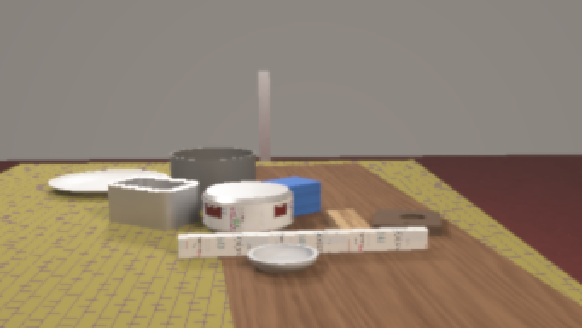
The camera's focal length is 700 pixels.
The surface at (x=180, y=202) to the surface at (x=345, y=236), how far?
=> 17.4 cm.
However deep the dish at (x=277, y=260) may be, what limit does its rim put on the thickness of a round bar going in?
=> 4.8 cm.
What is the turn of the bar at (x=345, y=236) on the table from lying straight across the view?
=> 5 deg.
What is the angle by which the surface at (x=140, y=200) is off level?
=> 90 deg.
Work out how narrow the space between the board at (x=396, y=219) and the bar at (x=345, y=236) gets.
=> 3.6 cm.
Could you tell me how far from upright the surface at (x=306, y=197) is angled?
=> 0 deg.
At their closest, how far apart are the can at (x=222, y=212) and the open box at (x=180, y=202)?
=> 1.1 cm.
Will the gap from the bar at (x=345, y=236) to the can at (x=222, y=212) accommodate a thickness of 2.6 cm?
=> Yes.
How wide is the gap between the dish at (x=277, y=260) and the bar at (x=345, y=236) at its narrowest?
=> 0.6 cm.
